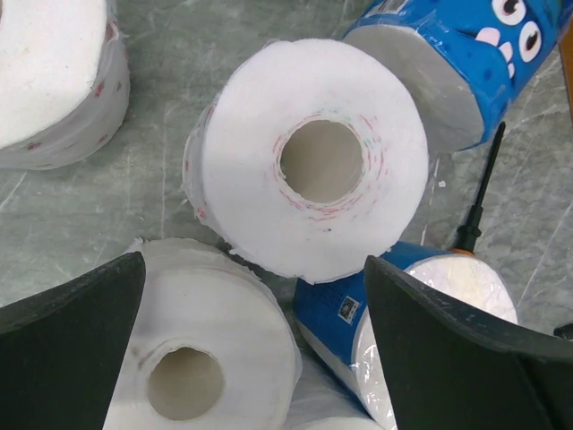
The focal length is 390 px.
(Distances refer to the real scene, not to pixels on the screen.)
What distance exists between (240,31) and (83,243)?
0.182m

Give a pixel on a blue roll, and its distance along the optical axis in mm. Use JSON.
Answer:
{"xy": [337, 313], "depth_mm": 230}

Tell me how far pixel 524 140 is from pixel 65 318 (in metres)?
0.398

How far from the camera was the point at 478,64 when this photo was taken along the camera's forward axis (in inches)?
8.28

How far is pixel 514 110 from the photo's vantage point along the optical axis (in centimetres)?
35.8

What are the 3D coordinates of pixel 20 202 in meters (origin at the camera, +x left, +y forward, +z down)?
(0.169, 0.235, -0.008)

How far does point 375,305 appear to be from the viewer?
0.446 feet

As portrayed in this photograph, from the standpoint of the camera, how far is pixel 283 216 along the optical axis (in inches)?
6.71

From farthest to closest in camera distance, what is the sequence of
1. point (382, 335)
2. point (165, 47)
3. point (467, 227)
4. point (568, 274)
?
point (568, 274), point (467, 227), point (165, 47), point (382, 335)

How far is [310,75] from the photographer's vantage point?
17.0 cm

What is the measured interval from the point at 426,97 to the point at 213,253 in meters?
0.157

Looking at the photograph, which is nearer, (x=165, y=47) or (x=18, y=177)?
(x=18, y=177)

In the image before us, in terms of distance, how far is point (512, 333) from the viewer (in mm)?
79

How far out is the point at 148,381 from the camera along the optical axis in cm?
17.0

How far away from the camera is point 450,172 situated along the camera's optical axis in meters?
0.340

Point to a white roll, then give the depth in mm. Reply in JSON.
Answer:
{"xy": [203, 359], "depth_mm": 186}

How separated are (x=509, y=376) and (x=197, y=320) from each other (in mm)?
138

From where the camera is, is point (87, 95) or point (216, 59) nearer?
point (87, 95)

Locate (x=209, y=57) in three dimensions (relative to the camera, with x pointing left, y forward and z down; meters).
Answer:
(0.054, 0.267, -0.110)
